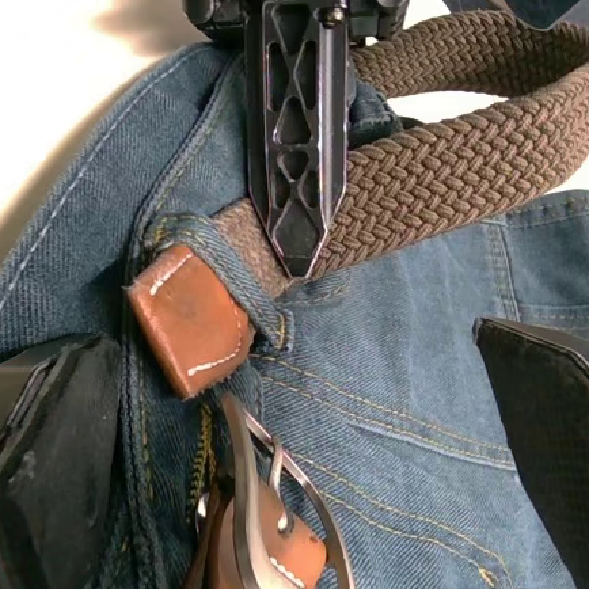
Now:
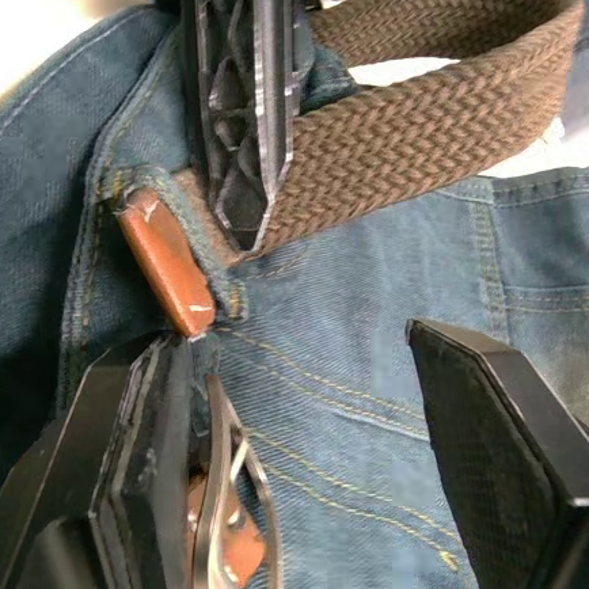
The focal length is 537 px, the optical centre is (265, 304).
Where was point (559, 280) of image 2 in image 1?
[573, 298]
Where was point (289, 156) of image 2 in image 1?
[345, 188]
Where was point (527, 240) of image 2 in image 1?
[539, 260]
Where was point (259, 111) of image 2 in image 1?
[320, 146]
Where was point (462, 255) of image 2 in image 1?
[477, 275]
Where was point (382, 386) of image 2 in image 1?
[416, 405]
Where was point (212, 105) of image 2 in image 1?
[276, 140]
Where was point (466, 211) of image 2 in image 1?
[480, 232]
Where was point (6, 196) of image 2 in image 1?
[93, 228]
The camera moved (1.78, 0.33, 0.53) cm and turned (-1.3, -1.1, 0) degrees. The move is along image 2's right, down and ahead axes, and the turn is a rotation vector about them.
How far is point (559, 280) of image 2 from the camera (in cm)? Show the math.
Same point in image 1: (573, 298)
Lens distortion: small
With the camera's turn undone = (573, 298) rotated by (1.3, 1.1, 0) degrees = (587, 286)
Parallax in x = 587 − 559 = 28 px
Pixels from centre = 587 − 265 = 322 px
Depth = (focal length × move right − pixels from centre × move ahead) / parallax = (537 × 1.78 − 322 × 0.53) / 28 = (955.86 − 170.66) / 28 = 785.2 / 28 = 28.0 cm
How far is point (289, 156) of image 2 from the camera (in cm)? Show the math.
Same point in image 1: (345, 188)
Lens distortion: small
With the camera's turn undone = (345, 188) rotated by (1.3, 1.1, 0) degrees = (356, 175)
Parallax in x = 356 − 289 = 67 px
Pixels from centre = 356 − 265 = 91 px
Depth = (focal length × move right − pixels from centre × move ahead) / parallax = (537 × 1.78 − 91 × 0.53) / 67 = (955.86 − 48.23) / 67 = 907.63 / 67 = 13.5 cm
